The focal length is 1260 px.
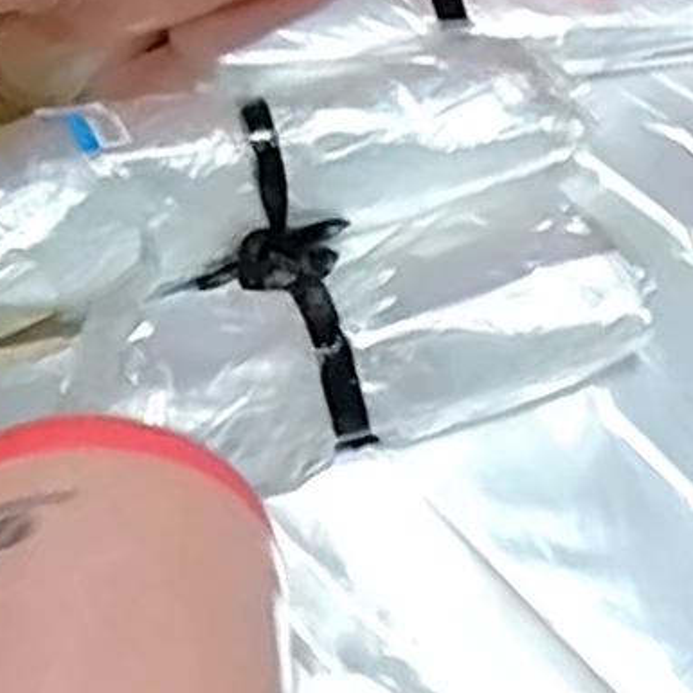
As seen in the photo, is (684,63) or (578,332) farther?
(684,63)

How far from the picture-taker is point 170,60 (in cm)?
63.3

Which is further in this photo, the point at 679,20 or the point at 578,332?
the point at 679,20

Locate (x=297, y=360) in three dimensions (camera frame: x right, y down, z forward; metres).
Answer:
(-0.020, 0.006, 0.511)

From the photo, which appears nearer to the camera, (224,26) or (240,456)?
(240,456)

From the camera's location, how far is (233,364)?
1.660 feet

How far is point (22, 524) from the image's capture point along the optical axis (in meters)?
0.356

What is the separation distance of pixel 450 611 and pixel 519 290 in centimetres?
13.5

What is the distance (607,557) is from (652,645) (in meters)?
0.038

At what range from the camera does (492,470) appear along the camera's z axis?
53.9 cm

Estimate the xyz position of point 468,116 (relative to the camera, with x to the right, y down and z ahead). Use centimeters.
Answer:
(5.8, -10.9, 59.4)

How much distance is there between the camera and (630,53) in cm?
66.0

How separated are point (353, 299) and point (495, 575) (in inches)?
4.97

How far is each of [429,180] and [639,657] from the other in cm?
23.0

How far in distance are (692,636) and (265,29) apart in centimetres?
33.9

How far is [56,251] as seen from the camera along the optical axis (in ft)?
1.860

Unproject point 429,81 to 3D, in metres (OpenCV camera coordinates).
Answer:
(0.040, -0.127, 0.597)

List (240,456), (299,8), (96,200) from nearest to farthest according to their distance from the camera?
(240,456)
(96,200)
(299,8)

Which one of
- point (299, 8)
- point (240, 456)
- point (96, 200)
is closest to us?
point (240, 456)

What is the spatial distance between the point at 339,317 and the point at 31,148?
0.165 metres

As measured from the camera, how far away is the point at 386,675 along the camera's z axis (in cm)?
51.0

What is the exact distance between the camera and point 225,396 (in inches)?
19.68

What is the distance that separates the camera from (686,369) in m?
0.568
